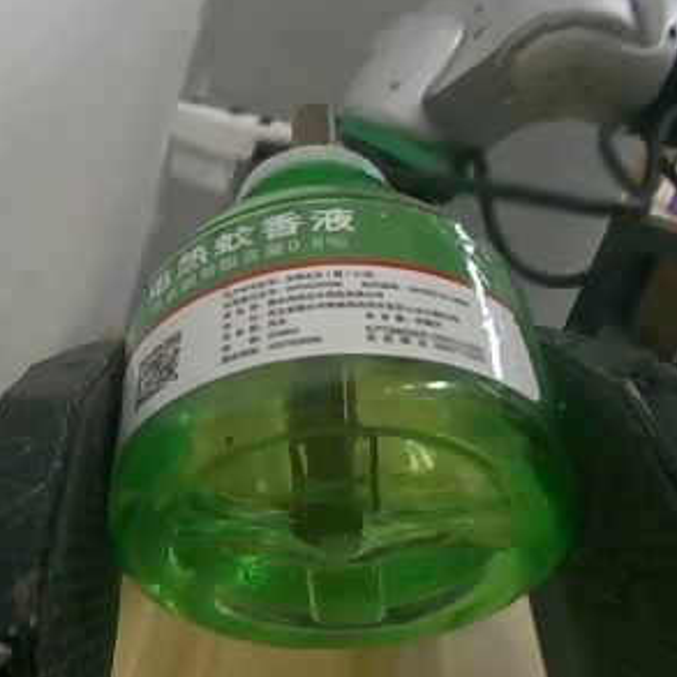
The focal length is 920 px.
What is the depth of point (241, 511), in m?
0.079
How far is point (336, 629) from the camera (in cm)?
9.1
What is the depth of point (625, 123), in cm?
37.2
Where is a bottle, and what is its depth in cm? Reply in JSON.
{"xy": [285, 472], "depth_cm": 7.6}
